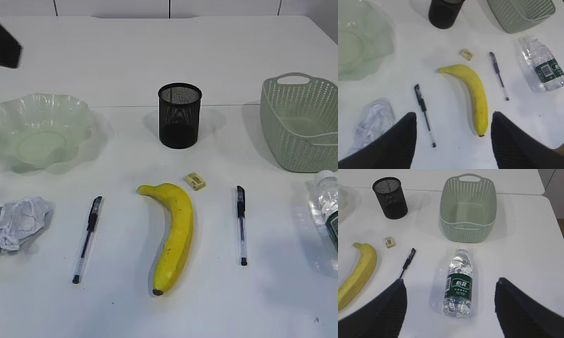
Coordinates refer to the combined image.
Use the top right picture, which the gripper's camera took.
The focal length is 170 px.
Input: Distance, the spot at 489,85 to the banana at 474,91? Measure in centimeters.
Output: About 7.7 cm.
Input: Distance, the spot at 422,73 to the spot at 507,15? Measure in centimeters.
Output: About 29.6 cm.
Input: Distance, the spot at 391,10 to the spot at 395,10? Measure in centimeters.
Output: About 1.0 cm.
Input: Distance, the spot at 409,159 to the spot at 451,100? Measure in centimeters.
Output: About 34.6 cm.
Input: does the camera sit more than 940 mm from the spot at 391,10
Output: No.
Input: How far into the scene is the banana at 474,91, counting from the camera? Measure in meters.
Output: The banana at 474,91 sits about 0.435 m away.
